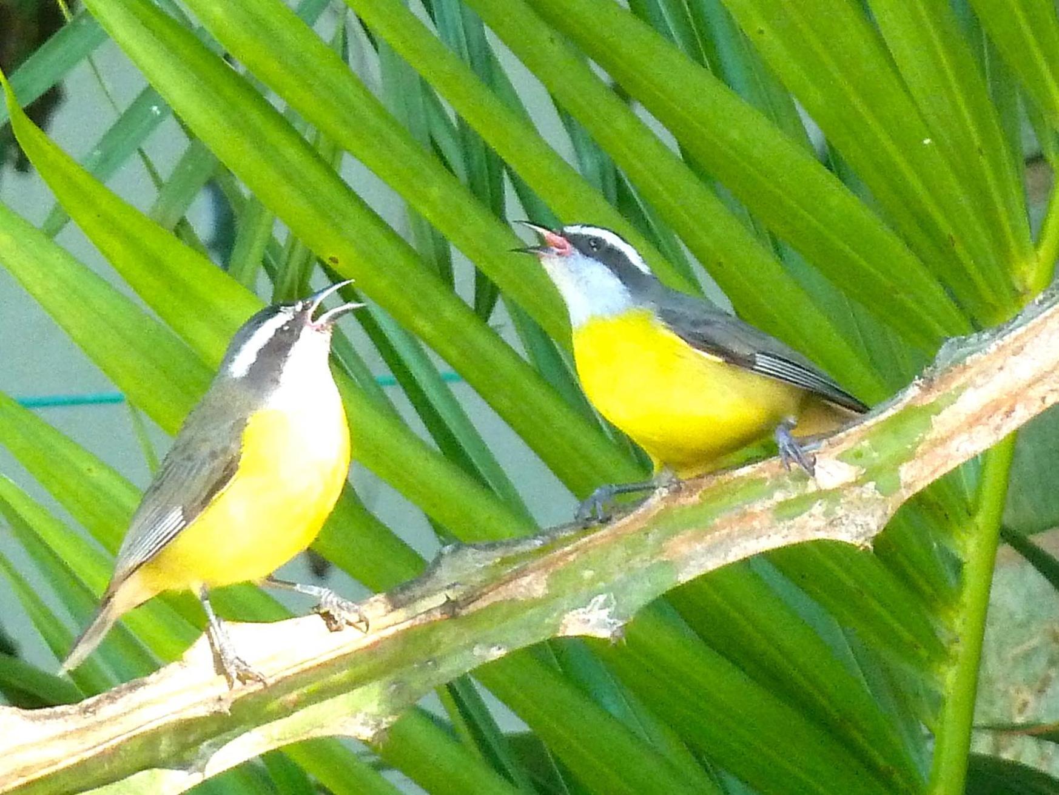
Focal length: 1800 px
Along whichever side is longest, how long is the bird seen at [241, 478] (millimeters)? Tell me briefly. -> Roughly 108mm at its longest.
